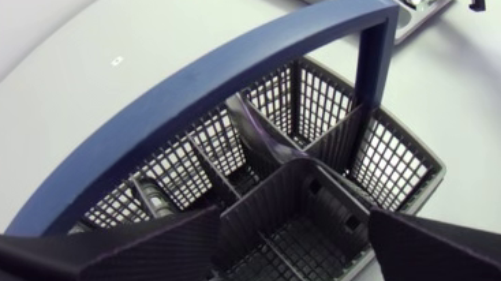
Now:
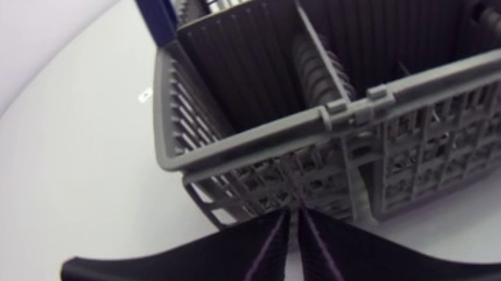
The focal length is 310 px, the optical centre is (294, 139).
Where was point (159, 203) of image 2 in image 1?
out of view
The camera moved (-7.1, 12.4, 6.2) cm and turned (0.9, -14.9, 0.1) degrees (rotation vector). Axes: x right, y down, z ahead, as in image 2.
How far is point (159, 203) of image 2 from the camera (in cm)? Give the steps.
In image 1: out of view, so can't triangulate
Estimated depth ≈ 22.0 cm
